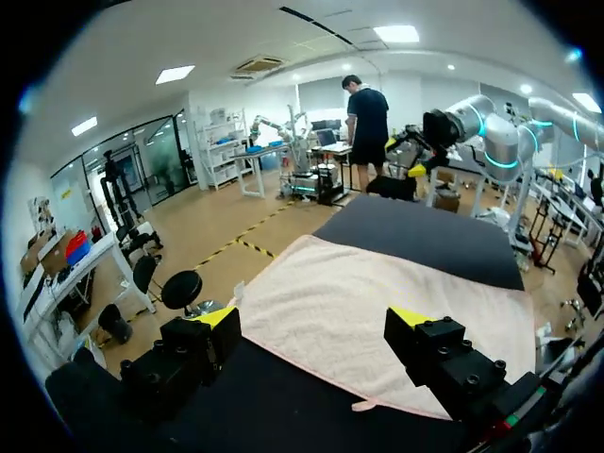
From the viewpoint of this photo, the point at (286, 134) is 7.8 ft away.
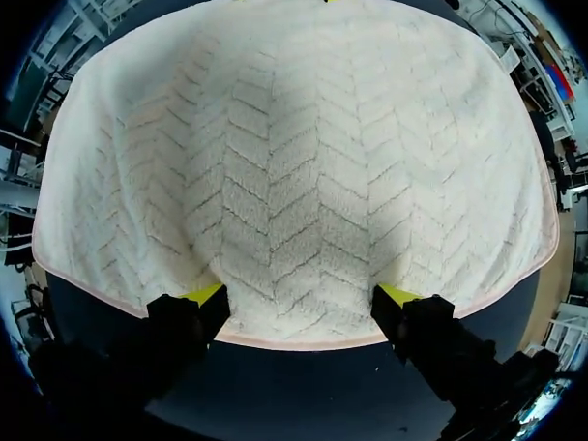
From the viewpoint of this photo, the point at (318, 191) is 0.3 ft away.
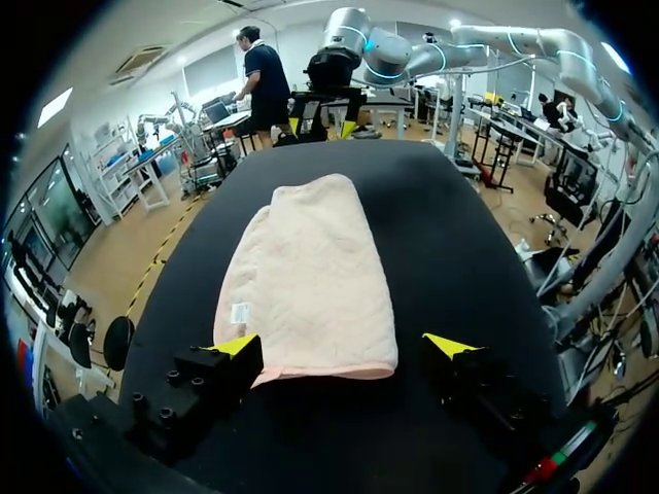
From the viewpoint of this photo, the point at (505, 285) is 0.8 ft away.
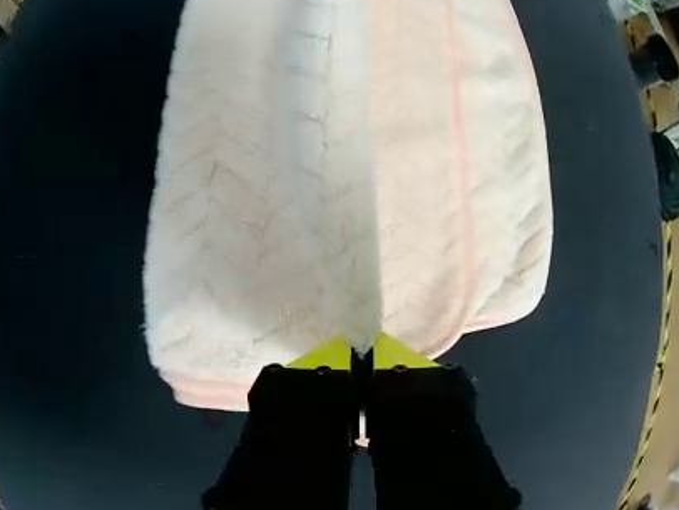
From the viewpoint of this photo, the point at (219, 166) is 0.6 ft away.
